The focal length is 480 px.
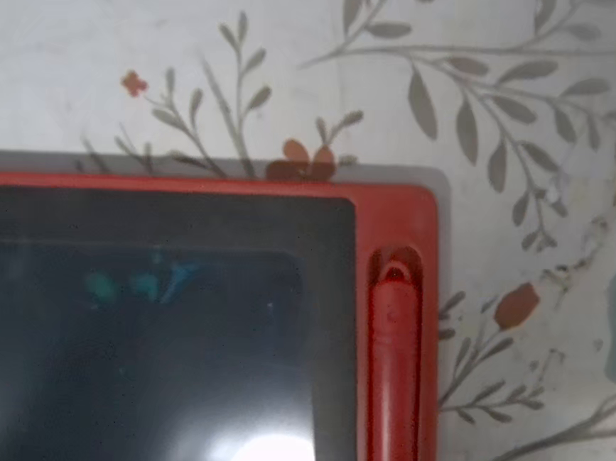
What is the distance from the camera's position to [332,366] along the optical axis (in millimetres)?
97

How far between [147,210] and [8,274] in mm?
31

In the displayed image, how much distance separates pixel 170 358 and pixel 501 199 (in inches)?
2.85

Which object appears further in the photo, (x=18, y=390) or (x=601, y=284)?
(x=18, y=390)

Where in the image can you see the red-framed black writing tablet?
(401,193)

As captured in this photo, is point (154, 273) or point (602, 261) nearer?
point (602, 261)

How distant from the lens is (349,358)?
0.096 meters

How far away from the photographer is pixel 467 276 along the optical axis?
3.52 inches

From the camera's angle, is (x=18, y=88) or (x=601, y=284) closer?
(x=601, y=284)

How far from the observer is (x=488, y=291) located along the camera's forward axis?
89 mm

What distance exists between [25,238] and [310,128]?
0.059m

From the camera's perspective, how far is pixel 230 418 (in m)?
0.104

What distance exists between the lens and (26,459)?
116 mm

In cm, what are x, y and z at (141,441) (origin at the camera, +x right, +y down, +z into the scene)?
(-3.4, 4.2, 10.9)

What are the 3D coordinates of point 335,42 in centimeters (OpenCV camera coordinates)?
(0.6, -3.0, 9.0)

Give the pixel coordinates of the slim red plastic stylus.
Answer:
[395,399]

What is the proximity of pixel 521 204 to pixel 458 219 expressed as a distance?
1.2 centimetres

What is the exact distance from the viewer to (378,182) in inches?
3.61

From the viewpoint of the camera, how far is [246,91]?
9.6cm
